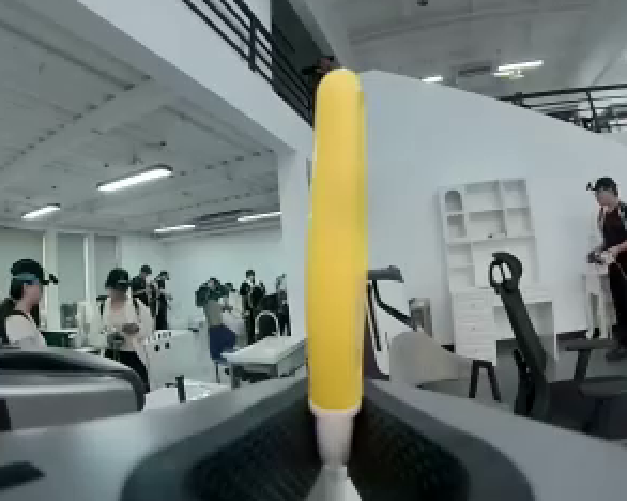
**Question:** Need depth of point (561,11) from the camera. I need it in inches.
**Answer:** approx. 172.2in

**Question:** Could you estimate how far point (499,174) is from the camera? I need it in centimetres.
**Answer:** approx. 307.7cm

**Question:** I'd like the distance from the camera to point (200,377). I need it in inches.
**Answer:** approx. 179.4in

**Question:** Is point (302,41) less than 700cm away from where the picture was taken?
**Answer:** yep

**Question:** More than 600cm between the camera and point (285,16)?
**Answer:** nope

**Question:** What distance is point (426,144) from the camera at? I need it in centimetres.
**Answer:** approx. 338.5cm

